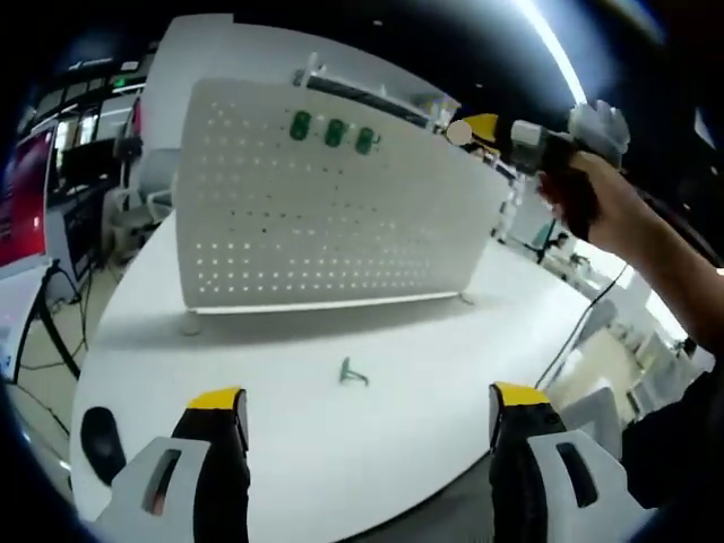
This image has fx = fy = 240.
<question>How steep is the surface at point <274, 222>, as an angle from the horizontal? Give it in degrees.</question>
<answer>90</answer>
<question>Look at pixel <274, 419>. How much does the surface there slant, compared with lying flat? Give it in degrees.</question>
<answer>0</answer>
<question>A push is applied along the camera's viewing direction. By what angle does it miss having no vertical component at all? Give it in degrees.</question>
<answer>25</answer>
